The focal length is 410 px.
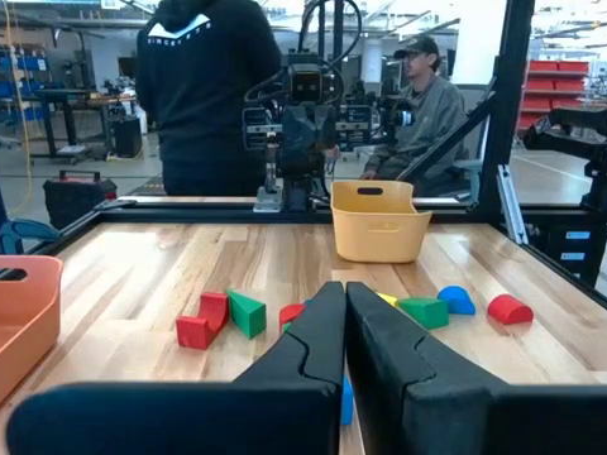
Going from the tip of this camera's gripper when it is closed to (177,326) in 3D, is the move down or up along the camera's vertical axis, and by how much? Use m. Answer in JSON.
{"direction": "down", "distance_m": 0.076}

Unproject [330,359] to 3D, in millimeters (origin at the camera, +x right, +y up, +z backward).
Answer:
(4, -21, -65)

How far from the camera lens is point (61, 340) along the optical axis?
41.1 centimetres

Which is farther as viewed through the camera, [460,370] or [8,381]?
[8,381]

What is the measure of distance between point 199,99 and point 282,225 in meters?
0.486

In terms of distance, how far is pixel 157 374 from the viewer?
362mm

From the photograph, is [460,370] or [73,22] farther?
[73,22]

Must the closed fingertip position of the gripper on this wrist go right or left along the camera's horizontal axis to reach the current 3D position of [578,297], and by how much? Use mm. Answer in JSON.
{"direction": "right", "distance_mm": 323}

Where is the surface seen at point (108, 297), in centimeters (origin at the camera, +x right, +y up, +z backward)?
(-23.5, -8.4, -49.3)

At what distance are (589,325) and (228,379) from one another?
38.2 cm

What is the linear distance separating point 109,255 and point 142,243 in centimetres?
5.7

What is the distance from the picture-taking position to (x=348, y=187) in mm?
723

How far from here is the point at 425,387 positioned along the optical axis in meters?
0.057

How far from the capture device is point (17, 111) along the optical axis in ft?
14.535

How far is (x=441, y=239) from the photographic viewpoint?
67.8 centimetres

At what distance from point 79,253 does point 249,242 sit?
0.256 meters

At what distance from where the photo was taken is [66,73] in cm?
449.7

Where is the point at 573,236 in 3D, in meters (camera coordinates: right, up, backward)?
(0.514, -0.018, -0.766)

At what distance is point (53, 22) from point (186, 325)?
5176 millimetres

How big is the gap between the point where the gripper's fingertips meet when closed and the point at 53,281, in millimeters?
385

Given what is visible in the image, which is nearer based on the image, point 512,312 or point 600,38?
point 512,312

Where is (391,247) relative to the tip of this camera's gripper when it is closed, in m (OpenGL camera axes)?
(0.110, -0.007, -0.457)

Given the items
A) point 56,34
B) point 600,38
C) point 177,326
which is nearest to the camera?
point 177,326

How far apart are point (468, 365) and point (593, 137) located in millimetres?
964

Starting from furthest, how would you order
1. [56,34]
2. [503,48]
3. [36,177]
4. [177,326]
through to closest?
[56,34] → [36,177] → [503,48] → [177,326]

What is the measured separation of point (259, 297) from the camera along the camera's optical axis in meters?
0.496

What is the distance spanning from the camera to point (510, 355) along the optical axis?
1.256 ft
